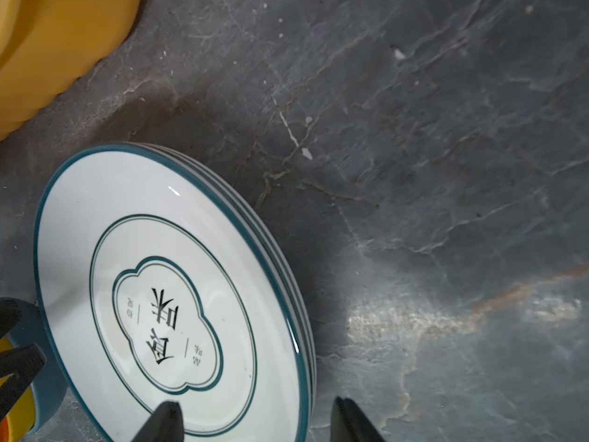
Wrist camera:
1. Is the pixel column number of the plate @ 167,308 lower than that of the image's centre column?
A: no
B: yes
B
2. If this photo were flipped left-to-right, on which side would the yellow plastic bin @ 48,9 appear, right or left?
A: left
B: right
B
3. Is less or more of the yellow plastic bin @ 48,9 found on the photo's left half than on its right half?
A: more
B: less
A
